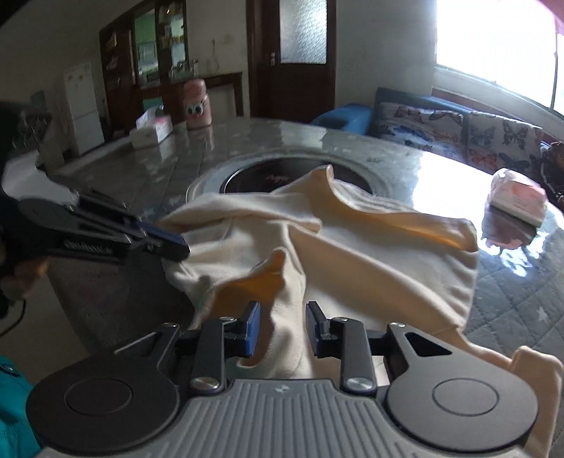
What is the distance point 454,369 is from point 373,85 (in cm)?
217.6

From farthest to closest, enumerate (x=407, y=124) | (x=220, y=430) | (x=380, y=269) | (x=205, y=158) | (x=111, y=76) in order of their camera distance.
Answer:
(x=111, y=76) → (x=407, y=124) → (x=205, y=158) → (x=380, y=269) → (x=220, y=430)

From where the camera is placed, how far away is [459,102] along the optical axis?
1580mm

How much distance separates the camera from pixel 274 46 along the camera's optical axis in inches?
80.61

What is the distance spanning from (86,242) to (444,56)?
2936mm

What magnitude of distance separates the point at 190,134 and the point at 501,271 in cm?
77.6

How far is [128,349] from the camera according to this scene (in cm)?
6.8

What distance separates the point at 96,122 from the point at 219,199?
4345 mm

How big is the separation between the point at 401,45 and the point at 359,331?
218.9 cm

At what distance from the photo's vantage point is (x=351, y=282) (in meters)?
0.221

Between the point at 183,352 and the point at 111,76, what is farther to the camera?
the point at 111,76

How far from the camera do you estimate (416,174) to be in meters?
0.449

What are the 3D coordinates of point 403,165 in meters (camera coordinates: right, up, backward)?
(0.250, 0.164, -0.480)

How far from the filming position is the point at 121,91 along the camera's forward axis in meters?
3.138

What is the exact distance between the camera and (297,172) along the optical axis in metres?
0.444

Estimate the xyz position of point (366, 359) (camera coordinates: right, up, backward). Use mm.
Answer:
(25, -33, -68)

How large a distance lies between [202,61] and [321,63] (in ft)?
4.194

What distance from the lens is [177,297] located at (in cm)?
23.3

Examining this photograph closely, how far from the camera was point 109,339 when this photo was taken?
0.191m

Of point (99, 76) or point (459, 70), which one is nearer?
point (459, 70)

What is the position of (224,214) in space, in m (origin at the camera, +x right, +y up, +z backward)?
(-0.062, 0.032, -0.274)

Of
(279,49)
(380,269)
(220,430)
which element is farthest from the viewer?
(279,49)

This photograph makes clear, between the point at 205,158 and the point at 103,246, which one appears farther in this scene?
the point at 205,158
